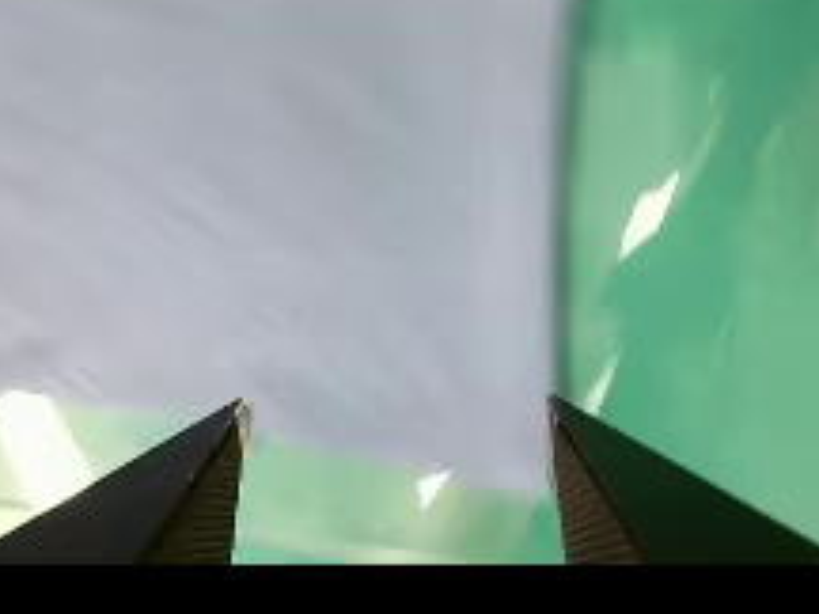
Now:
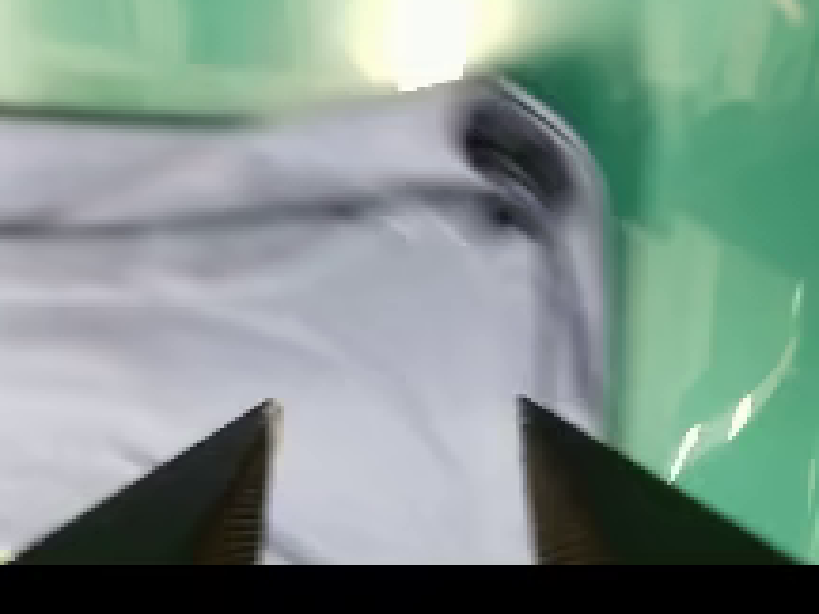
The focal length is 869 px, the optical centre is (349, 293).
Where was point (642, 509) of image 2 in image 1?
on the gripper
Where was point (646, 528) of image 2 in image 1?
on the gripper
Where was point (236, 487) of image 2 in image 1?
on the gripper
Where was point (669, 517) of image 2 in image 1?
on the gripper
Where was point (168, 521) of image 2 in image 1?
on the gripper
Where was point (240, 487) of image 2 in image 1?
on the gripper
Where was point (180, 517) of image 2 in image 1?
on the gripper
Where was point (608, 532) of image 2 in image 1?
on the gripper
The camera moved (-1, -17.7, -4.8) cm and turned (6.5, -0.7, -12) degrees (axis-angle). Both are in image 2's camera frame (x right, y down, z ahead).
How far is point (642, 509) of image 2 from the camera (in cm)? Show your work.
Same point in image 1: it moves with the camera, so can't triangulate
Depth ≈ 12.1 cm
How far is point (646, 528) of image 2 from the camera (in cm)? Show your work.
Same point in image 1: it moves with the camera, so can't triangulate
Depth ≈ 11.7 cm
